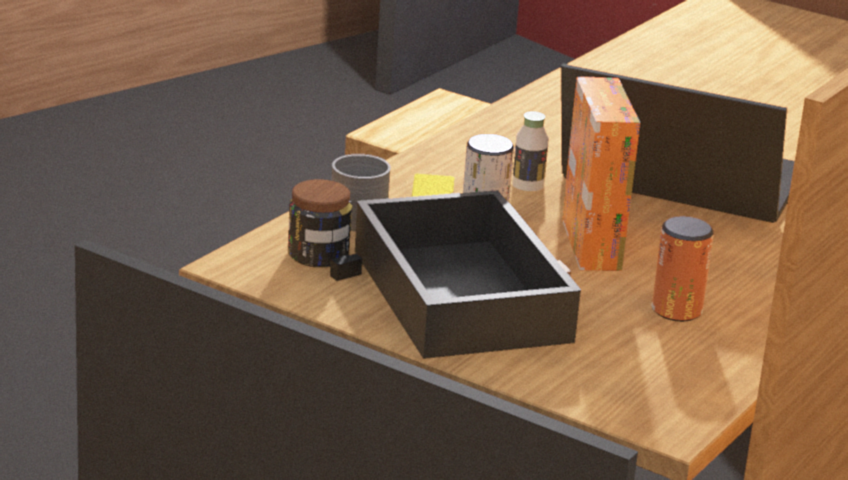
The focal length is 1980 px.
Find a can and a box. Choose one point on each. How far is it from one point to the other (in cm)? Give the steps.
Can: at (682, 269), depth: about 250.0 cm
Box: at (600, 173), depth: about 259.0 cm
Offset across the image: about 15.7 cm
Depth offset = 259.0 - 250.0 = 9.0 cm
Distance = sqrt(offset across the image^2 + depth offset^2) = sqrt(15.7^2 + 9.0^2) = 18.1 cm
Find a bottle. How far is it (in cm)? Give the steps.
Location: (531, 153)
Opposite edges: (527, 190), (534, 112)
Size in the image = sqrt((534 - 527)^2 + (190 - 112)^2) = 78 px
Actual size: about 11.6 cm
Depth = focal length * actual size / size in the image = 1980 * 11.6 / 78 = 294.5 cm
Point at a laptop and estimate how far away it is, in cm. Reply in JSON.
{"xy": [699, 146], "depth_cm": 278.6}
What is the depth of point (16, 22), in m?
5.148
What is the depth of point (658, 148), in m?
2.817
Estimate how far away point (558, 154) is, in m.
3.005
